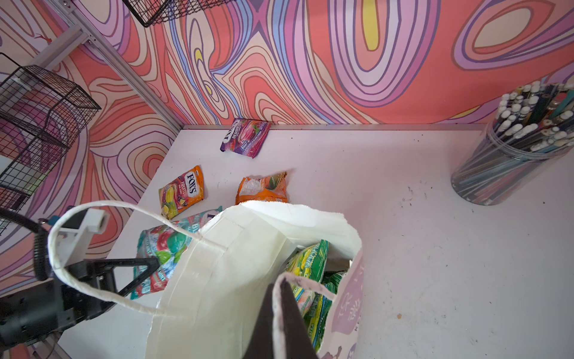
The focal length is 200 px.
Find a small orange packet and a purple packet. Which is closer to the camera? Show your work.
Small orange packet: at (268, 188), depth ≈ 49.9 cm
Purple packet: at (244, 138), depth ≈ 63.3 cm
Compare the depths: 49.9 < 63.3
Answer: small orange packet
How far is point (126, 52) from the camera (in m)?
0.636
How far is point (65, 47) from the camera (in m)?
0.541
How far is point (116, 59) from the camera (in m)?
0.648
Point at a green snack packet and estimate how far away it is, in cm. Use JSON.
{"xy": [305, 264], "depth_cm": 28.6}
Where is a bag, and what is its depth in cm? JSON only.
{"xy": [228, 268], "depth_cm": 26.4}
